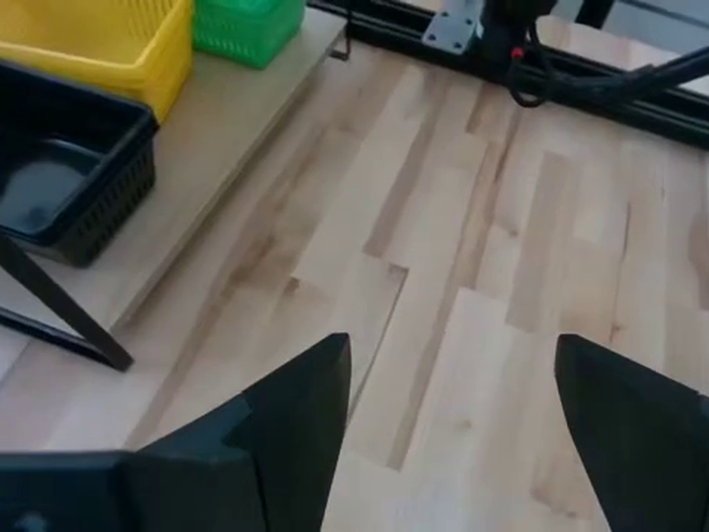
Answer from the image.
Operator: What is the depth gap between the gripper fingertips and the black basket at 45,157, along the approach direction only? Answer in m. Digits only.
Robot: 0.269
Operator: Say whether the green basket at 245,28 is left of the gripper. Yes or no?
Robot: yes
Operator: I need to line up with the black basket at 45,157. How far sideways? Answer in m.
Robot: 0.289 to the left
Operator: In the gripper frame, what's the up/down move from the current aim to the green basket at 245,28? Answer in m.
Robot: 0.114 up
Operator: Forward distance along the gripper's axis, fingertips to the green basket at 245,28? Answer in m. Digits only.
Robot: 0.372
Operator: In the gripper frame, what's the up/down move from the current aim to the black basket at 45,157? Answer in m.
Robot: 0.014 up
